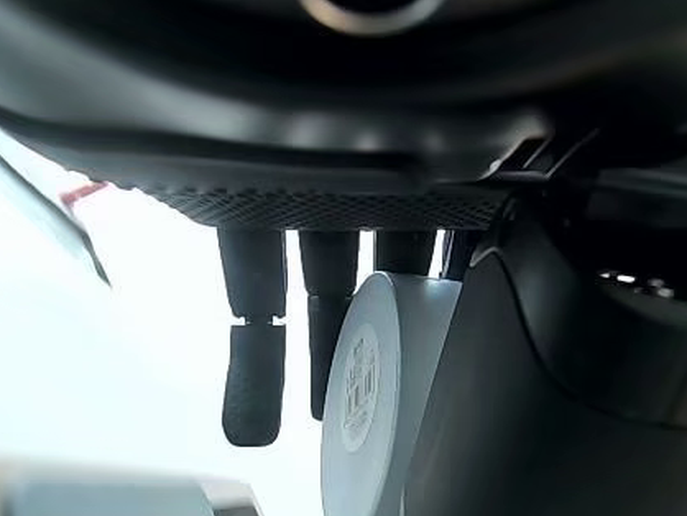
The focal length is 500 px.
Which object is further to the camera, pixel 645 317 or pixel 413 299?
pixel 413 299

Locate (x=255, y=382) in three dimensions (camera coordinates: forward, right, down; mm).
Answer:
(147, -26, 37)

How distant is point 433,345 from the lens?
9.8cm

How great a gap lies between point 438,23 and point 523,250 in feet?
0.088

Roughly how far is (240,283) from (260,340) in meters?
0.021

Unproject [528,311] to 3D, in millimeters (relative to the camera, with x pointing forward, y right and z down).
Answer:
(59, 22, 7)

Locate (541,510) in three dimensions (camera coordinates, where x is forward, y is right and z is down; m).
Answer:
(0.060, 0.026, 0.033)

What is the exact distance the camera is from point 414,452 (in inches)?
3.11

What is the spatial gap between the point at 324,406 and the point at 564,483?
0.105 m

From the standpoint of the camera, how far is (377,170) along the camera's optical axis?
63 millimetres

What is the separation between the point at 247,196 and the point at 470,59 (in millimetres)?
43

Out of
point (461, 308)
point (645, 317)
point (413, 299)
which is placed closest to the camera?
point (645, 317)

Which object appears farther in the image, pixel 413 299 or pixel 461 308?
pixel 413 299

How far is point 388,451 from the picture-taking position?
94mm

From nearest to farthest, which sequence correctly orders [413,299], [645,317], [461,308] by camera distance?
[645,317] → [461,308] → [413,299]

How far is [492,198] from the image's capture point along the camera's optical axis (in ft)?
0.259

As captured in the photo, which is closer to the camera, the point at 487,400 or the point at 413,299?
the point at 487,400

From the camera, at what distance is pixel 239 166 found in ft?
0.210

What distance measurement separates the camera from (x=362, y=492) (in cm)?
10.3

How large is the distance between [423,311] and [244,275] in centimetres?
5.5

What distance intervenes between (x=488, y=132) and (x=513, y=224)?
1.3 cm

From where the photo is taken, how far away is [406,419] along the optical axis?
9.4 cm

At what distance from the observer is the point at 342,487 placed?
0.116 m
